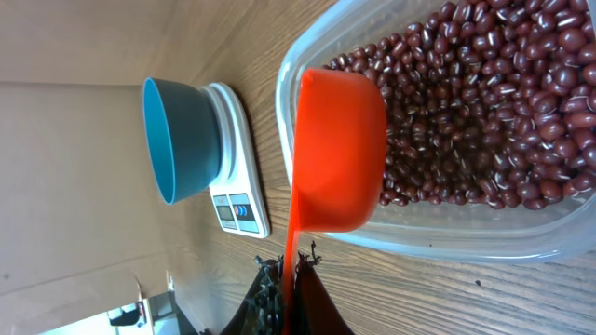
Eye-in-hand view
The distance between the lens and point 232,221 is 45.4 centimetres.
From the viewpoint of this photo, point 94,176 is 98.9 centimetres away.
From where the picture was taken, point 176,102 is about 34.0 centimetres away.
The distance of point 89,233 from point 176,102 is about 88.6 centimetres.
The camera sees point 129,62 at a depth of 81.1 centimetres.
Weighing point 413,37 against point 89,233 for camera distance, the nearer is point 413,37.
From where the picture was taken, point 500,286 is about 16.9 centimetres away.
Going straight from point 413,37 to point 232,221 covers 37.2 centimetres.
